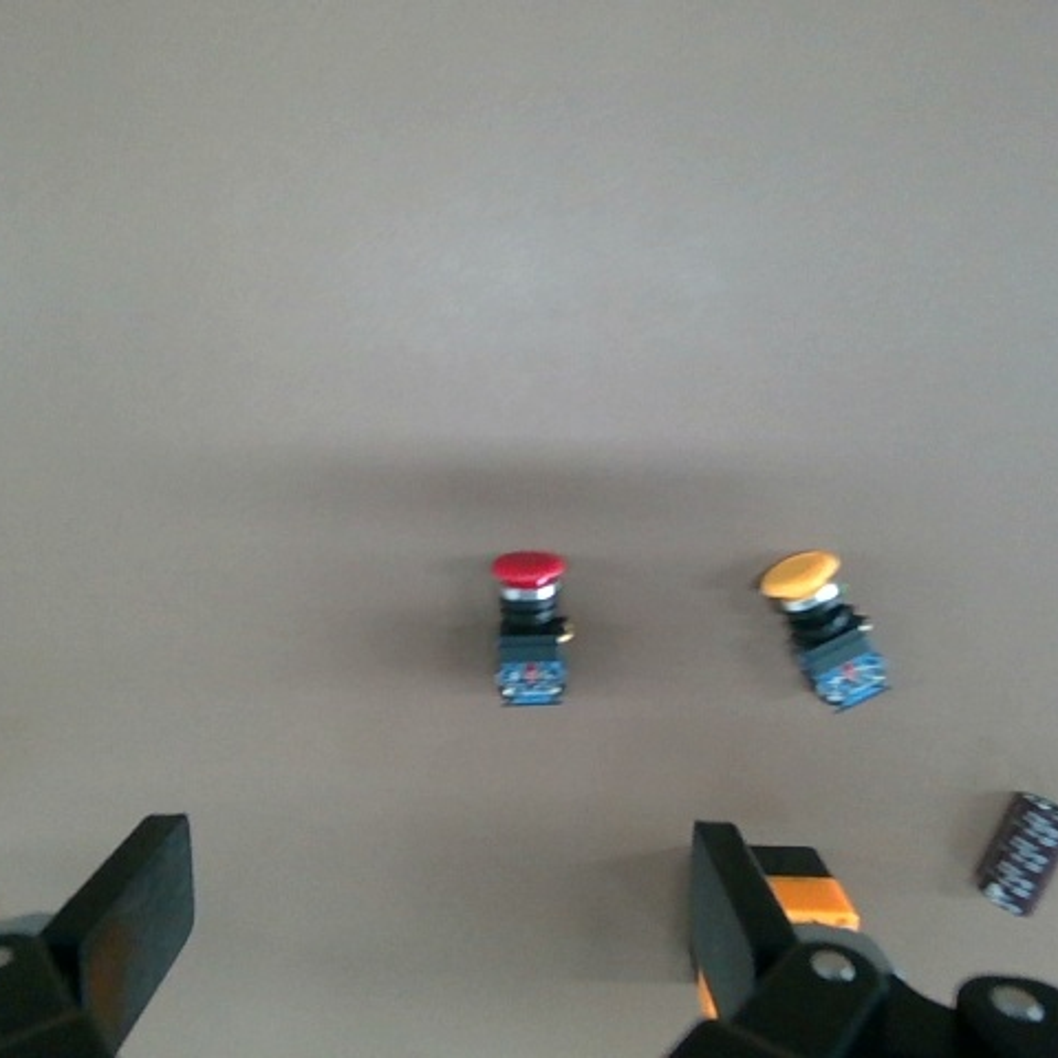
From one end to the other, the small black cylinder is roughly 0.064 m.
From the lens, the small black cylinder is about 0.464 m away.
